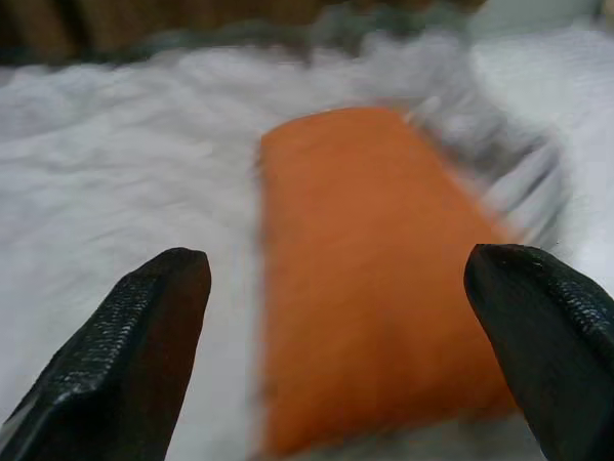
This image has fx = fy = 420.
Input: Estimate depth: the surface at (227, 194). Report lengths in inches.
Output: 22.8 inches.
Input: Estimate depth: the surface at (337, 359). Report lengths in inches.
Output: 10.0 inches.
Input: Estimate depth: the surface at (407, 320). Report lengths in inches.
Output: 10.1 inches.
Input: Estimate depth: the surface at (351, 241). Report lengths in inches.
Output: 12.3 inches.
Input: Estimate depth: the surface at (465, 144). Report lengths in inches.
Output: 22.6 inches.
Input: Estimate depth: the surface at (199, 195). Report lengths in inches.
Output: 22.9 inches.
